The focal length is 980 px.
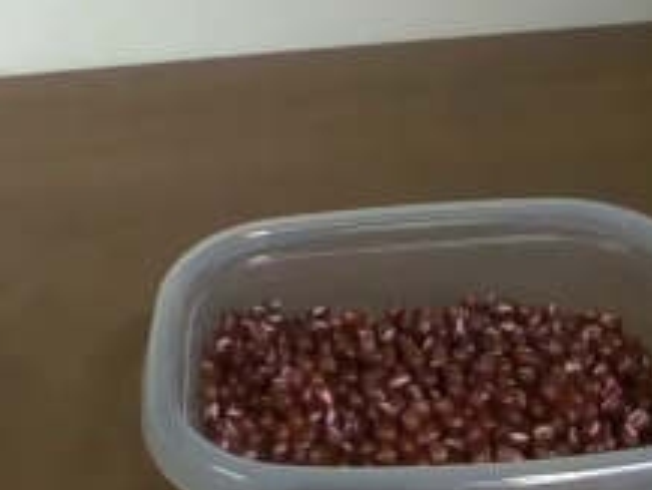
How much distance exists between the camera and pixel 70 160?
0.512m

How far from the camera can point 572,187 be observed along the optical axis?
46.9 centimetres

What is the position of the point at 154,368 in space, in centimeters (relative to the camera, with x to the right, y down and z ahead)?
(-4.6, 3.3, 26.2)

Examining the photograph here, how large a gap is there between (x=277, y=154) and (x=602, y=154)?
0.162 metres

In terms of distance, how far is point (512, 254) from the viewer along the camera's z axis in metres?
0.321

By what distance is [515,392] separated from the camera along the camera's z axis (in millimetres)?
287

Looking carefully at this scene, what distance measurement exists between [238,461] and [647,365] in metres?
0.135

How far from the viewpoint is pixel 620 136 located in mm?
509

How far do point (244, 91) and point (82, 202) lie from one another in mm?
140

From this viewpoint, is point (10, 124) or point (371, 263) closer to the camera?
point (371, 263)

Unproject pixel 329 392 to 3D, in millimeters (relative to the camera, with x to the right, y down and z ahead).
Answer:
(0, 43, 294)

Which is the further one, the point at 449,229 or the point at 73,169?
the point at 73,169

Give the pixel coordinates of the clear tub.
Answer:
(190, 311)

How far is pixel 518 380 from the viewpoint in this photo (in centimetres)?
29.1

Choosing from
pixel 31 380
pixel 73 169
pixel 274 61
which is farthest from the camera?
pixel 274 61

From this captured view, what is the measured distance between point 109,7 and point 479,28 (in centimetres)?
23.3

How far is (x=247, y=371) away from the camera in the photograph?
0.297 meters

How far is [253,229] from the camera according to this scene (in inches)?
12.32
